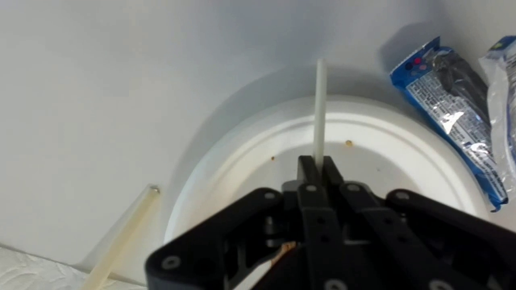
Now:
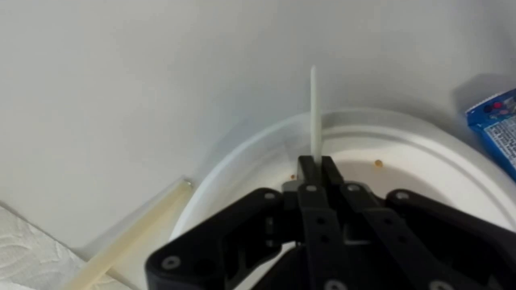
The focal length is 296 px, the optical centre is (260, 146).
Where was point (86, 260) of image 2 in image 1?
[88, 272]
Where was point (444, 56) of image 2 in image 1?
[369, 14]
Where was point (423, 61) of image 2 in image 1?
[350, 23]
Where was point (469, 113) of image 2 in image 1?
[394, 73]
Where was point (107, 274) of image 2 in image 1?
[109, 278]
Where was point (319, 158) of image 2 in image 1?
moved
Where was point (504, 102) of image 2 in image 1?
[423, 56]
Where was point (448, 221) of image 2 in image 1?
on the gripper
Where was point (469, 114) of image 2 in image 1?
[394, 74]
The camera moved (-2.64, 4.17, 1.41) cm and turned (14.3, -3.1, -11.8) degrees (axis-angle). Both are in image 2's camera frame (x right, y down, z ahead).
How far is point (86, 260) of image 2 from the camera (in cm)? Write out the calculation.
Match in image 1: (88, 272)
Lens distortion: small
Corrected for the turn = (88, 272) rotated by (-14.3, 3.1, 11.8) degrees = (56, 322)
Parallax in y = 322 - 260 = 62 px
Pixels from centre = 322 - 146 = 176 px
Depth = (focal length × move down - pixels from centre × move ahead) / parallax = (296 × 4.17 - 176 × 1.41) / 62 = (1234.32 - 248.16) / 62 = 986.16 / 62 = 15.9 cm
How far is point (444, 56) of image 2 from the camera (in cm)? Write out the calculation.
Match in image 1: (369, 14)
Lens distortion: small
Corrected for the turn = (369, 14) rotated by (-14.3, 3.1, 11.8) degrees = (396, 118)
Parallax in y = 118 - 56 = 62 px
Pixels from centre = 118 - 146 = -28 px
Depth = (focal length × move down - pixels from centre × move ahead) / parallax = (296 × 4.17 - (-28) × 1.41) / 62 = (1234.32 - (-39.48)) / 62 = 1273.8 / 62 = 20.5 cm
